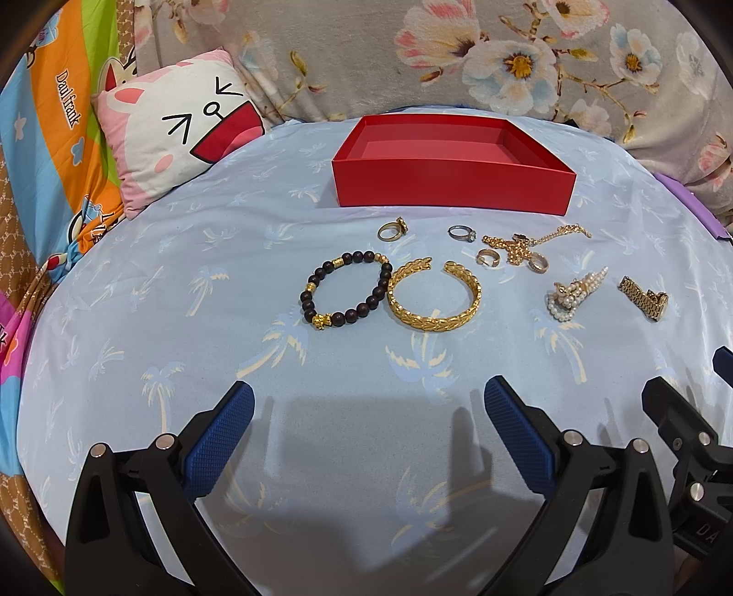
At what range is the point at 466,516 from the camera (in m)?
0.087

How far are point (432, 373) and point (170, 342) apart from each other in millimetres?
179

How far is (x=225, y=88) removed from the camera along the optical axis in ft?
1.363

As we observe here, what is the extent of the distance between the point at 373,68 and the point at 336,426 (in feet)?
2.118

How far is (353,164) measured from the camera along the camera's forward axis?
0.233 m

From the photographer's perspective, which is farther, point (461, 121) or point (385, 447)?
point (461, 121)

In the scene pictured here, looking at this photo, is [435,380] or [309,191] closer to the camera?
[435,380]

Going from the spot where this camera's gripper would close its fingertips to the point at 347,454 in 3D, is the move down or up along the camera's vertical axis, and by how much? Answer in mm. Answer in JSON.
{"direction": "down", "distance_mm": 37}

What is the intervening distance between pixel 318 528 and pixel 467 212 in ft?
0.858

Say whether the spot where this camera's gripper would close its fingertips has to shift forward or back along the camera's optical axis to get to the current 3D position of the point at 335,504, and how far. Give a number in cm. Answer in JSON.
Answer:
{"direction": "back", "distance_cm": 3.3}

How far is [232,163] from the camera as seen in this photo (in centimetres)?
44.3

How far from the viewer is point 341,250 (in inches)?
8.52

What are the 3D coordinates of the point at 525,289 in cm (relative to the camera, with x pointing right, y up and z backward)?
(10.8, 0.6, -17.1)

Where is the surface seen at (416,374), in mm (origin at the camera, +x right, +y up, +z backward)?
(25, -39, -140)

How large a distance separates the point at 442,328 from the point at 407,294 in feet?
0.117

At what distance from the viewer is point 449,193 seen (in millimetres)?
241

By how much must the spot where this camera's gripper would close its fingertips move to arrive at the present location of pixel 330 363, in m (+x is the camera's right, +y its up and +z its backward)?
(-0.020, -0.001, -0.019)

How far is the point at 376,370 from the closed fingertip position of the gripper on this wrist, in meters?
0.015

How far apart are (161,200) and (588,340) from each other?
0.621 metres

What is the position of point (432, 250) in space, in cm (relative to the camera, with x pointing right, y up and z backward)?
(5.0, 3.6, -20.7)

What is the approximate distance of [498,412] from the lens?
0.094 metres

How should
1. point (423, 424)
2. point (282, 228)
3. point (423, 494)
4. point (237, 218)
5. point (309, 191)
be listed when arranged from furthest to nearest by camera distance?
1. point (309, 191)
2. point (237, 218)
3. point (282, 228)
4. point (423, 424)
5. point (423, 494)

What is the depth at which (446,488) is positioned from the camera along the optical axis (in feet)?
0.320

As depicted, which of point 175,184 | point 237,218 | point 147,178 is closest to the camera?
point 237,218

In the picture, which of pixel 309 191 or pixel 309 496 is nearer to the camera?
pixel 309 496

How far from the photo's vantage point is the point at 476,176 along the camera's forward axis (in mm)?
223

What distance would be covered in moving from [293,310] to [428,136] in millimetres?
380
